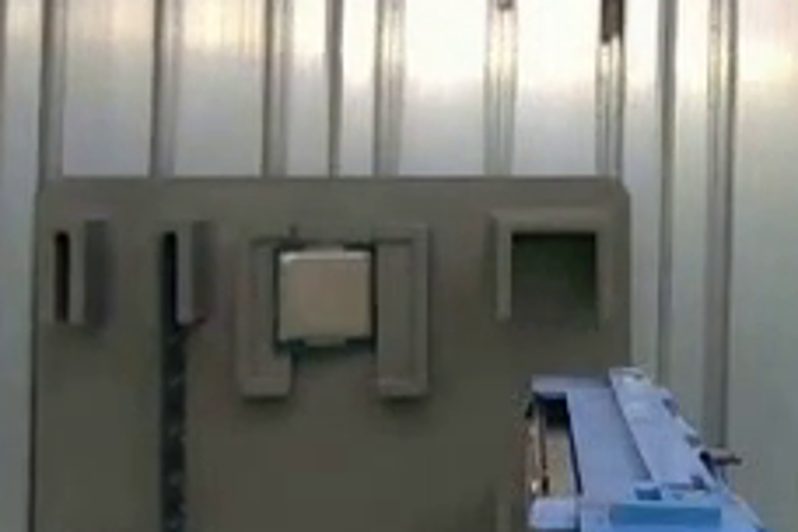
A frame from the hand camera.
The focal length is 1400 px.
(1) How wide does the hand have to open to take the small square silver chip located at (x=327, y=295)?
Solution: Roughly 3.2 centimeters
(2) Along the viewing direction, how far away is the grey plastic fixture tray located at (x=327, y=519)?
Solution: Roughly 48.6 centimeters
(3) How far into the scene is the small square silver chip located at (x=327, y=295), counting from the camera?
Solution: Roughly 47.9 centimeters
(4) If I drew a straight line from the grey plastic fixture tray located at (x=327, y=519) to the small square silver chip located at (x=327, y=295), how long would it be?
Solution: Roughly 7.9 centimeters
